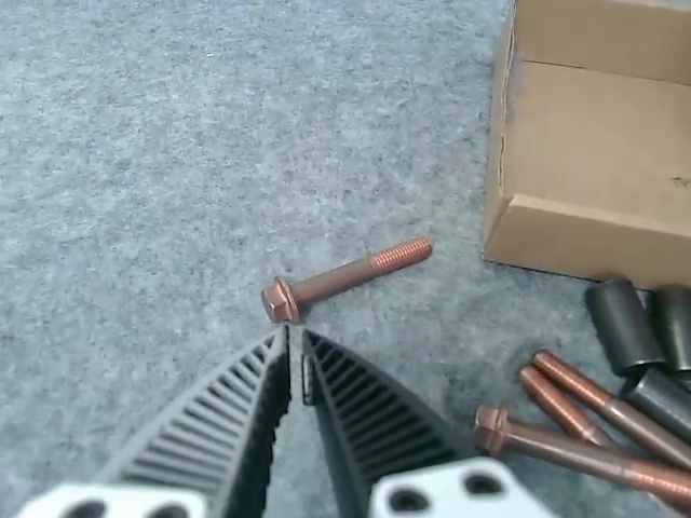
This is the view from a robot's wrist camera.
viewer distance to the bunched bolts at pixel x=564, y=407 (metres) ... 0.167
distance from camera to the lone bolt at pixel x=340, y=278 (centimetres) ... 19.2
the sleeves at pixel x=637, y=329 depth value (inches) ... 6.9
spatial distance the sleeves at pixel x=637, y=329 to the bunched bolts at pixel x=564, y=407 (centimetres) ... 4.0
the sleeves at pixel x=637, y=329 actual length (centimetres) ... 3.3
